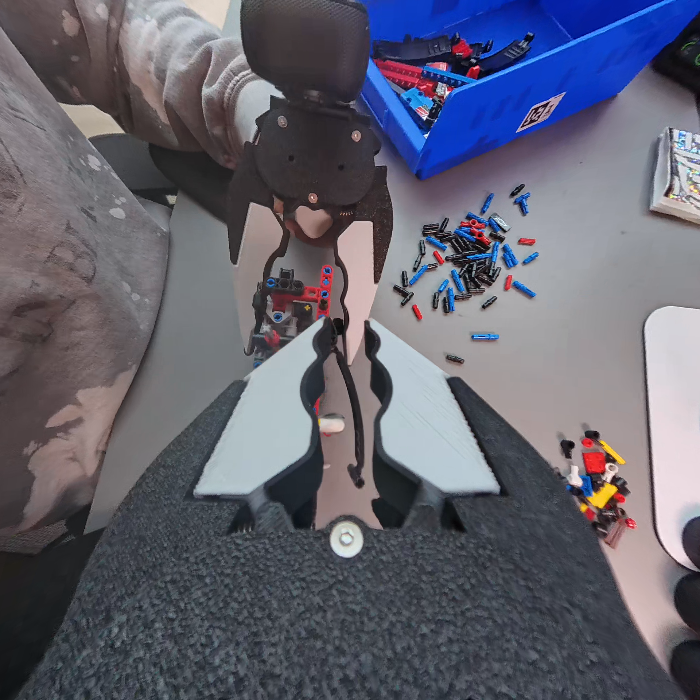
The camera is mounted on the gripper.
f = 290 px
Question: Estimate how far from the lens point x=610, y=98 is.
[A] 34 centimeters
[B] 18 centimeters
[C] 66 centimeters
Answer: A

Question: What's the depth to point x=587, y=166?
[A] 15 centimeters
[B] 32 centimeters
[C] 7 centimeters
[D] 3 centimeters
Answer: B

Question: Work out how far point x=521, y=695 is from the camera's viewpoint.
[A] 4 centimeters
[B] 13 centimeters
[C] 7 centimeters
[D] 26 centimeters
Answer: A

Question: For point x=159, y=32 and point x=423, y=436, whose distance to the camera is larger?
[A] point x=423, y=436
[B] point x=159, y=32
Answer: B

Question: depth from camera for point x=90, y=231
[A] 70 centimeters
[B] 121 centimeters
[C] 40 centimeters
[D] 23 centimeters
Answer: D

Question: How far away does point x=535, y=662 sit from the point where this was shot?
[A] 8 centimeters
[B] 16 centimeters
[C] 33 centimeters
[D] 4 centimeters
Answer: D

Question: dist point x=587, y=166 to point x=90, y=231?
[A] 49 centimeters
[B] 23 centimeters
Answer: A

